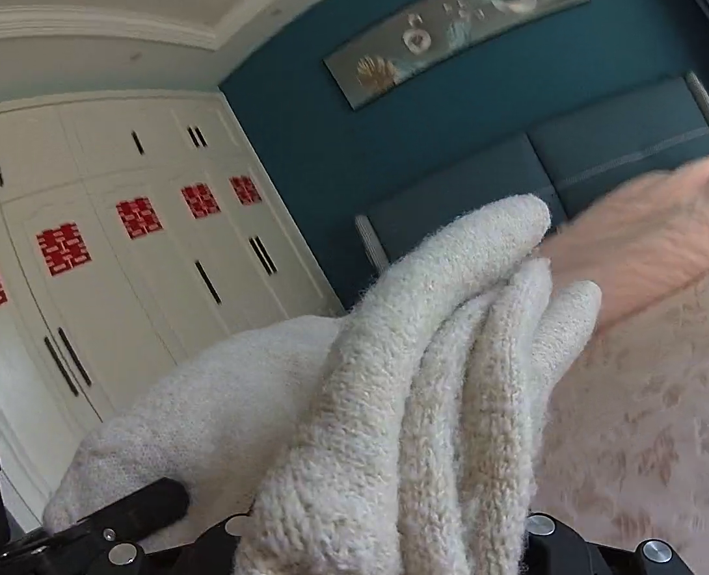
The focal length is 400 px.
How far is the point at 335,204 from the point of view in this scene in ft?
7.576

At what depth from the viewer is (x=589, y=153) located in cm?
154.5

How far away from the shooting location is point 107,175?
4.875 feet

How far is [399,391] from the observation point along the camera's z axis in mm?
80

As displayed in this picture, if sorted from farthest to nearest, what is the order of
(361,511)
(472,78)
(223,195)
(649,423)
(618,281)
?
(223,195) > (472,78) > (618,281) > (649,423) > (361,511)

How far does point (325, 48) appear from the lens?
207.1 centimetres

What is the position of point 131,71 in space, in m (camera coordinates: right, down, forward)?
(-1.161, -1.170, 1.652)

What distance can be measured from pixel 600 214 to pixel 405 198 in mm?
991

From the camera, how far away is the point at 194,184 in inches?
75.47

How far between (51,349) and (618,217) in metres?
1.904

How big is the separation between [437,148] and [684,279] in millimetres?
1403

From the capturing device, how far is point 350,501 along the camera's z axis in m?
0.064

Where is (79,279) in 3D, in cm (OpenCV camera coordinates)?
(-98.5, -7.2, 121.0)

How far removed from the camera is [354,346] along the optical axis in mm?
86

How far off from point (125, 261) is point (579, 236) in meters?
1.664

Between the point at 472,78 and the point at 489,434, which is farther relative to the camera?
the point at 472,78

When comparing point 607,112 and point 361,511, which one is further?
point 607,112

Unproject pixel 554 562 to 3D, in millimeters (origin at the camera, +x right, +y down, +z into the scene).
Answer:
(40, 54, 59)

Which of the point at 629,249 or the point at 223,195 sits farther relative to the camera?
the point at 223,195

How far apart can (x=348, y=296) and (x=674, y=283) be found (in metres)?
1.827

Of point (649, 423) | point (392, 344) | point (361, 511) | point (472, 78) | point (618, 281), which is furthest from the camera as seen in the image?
point (472, 78)

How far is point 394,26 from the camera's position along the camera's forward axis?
1.877 m

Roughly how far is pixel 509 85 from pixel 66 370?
7.247ft
